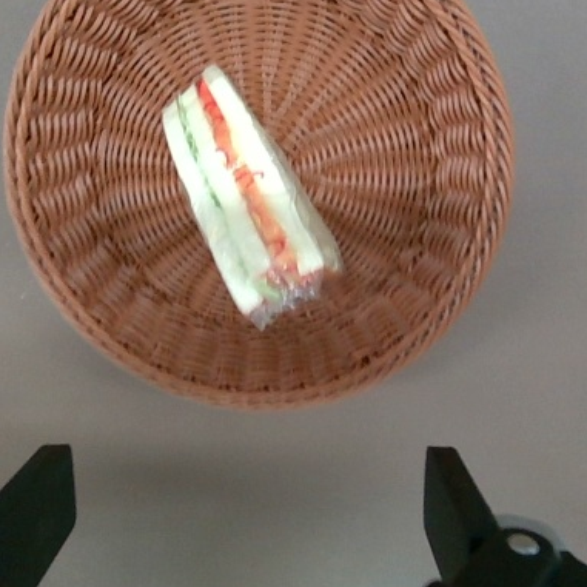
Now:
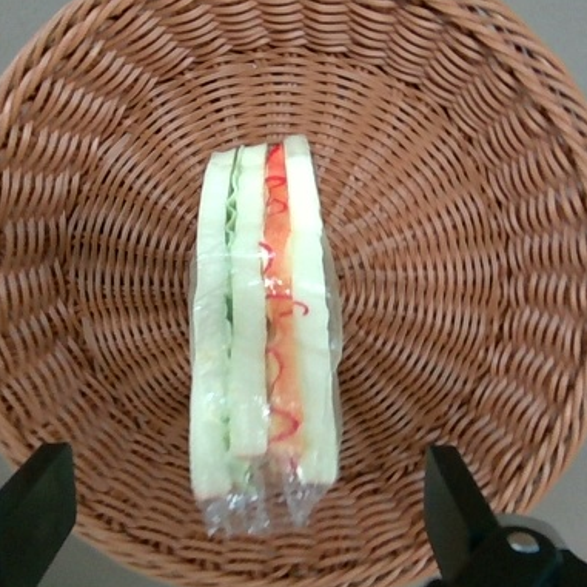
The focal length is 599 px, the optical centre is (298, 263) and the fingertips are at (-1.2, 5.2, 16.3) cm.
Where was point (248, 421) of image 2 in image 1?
[253, 255]
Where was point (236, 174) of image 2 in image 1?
[183, 115]
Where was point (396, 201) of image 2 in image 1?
[329, 94]
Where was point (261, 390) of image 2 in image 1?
[254, 235]
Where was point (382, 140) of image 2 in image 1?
[311, 52]
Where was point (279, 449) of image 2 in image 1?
[279, 261]
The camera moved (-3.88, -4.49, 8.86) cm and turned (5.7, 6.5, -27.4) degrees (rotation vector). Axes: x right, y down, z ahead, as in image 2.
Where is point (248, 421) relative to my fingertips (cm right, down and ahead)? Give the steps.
In image 1: (253, 255)
Lens distortion: small
With the camera's turn undone = (253, 255) rotated by (-5.7, -6.5, 27.4) degrees = (181, 276)
Disparity in y = 276 - 421 = -145 px
Pixels from centre = 276 - 263 = 13 px
Depth = (focal length * move down - pixels from centre * move ahead) / disparity = (599 * (-4.49) - 13 * 8.86) / (-145) = (-2689.51 - 115.18) / (-145) = -2804.69 / (-145) = 19.3 cm
Right of the camera = (x - centre x) * depth / focal length = (248 - 298) * 19.3 / 599 = -1.6 cm
Down from the camera = (y - centre y) * depth / focal length = (421 - 263) * 19.3 / 599 = 5.1 cm
From the fingertips = (right, down, depth) - fingertips = (-1.6, 5.1, 19.3) - (-1.2, 5.2, 16.3) = (-0.4, -0.1, 3.0) cm
Between the fingers? no
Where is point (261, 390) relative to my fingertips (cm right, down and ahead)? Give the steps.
In image 1: (254, 235)
Lens distortion: small
With the camera's turn undone = (254, 235) rotated by (-5.7, -6.5, 27.4) degrees = (192, 259)
Disparity in y = 259 - 390 = -131 px
Pixels from centre = 259 - 263 = -4 px
Depth = (focal length * move down - pixels from centre * move ahead) / disparity = (599 * (-4.49) - (-4) * 8.86) / (-131) = (-2689.51 - (-35.44)) / (-131) = -2654.07 / (-131) = 20.3 cm
Right of the camera = (x - centre x) * depth / focal length = (261 - 298) * 20.3 / 599 = -1.3 cm
Down from the camera = (y - centre y) * depth / focal length = (390 - 263) * 20.3 / 599 = 4.3 cm
From the fingertips = (right, down, depth) - fingertips = (-1.3, 4.3, 20.3) - (-1.2, 5.2, 16.3) = (-0.1, -0.9, 4.0) cm
Between the fingers? no
